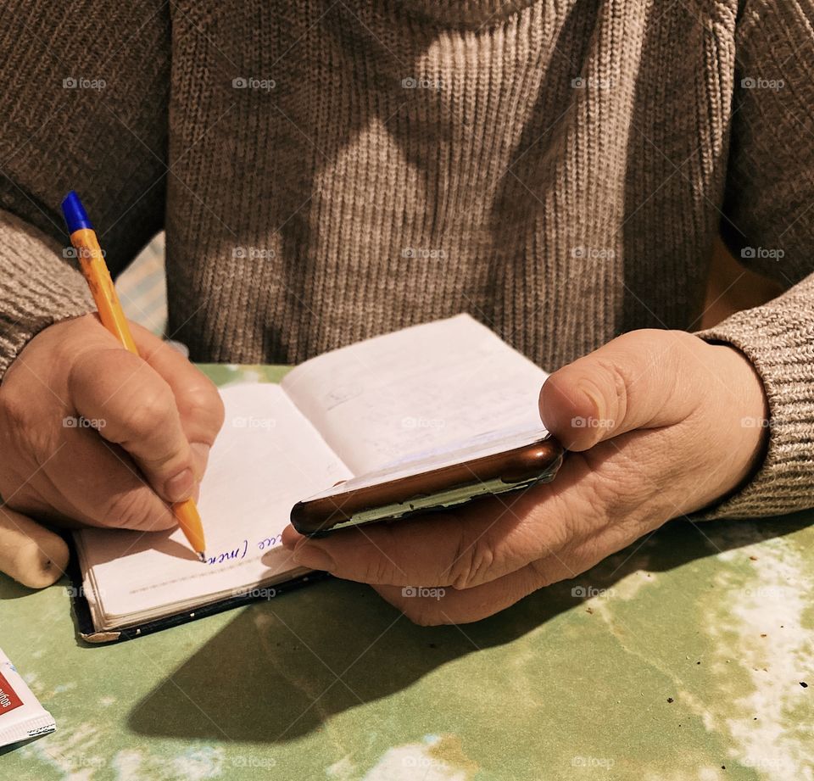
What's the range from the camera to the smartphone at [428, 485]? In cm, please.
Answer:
Somewhere near 40.1 centimeters.
